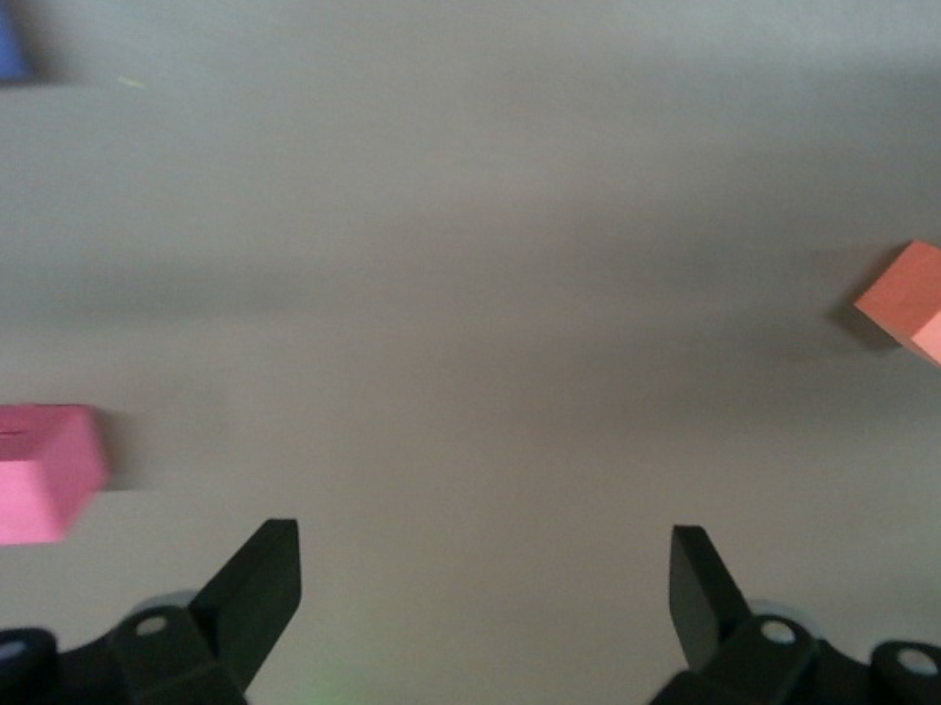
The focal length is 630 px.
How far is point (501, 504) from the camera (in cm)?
47.4
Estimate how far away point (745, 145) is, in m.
0.388
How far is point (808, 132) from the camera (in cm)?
38.9
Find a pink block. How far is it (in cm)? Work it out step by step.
Position in the image: (47, 471)
Endpoints: (54, 405), (54, 541)
Apparent size = 541 − 405 = 136 px
Actual size ≈ 8.3 cm
Depth = focal length × actual size ÷ apparent size = 630 × 8.3 ÷ 136 = 38.4 cm
